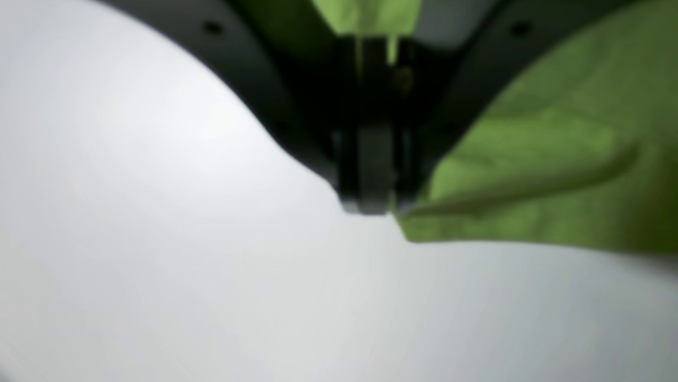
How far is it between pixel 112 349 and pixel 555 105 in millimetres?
257

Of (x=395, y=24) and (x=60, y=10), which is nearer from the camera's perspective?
(x=395, y=24)

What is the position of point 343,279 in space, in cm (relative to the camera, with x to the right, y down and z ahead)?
(0.2, 4.2, 21.0)

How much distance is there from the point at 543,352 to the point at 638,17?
0.138 metres

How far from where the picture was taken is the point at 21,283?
0.917 ft

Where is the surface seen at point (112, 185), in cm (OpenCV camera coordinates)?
(-12.7, -0.4, 25.6)

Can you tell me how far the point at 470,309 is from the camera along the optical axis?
0.623ft

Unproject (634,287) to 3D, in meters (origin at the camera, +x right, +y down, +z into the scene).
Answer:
(0.115, 0.037, 0.168)

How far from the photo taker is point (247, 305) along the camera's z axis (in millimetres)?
227

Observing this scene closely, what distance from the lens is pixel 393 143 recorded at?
0.094m

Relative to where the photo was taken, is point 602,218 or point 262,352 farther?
point 262,352

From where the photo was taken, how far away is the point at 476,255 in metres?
0.189

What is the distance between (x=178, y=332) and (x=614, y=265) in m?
0.209

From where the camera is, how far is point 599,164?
163 millimetres

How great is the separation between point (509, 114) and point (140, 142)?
197mm

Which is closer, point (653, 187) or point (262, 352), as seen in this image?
point (653, 187)

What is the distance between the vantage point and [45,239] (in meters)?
0.273

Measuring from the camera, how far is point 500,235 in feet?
0.577

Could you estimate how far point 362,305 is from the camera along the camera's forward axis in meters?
0.207

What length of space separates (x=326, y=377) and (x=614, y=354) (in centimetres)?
12.2

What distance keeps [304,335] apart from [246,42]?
18.1cm
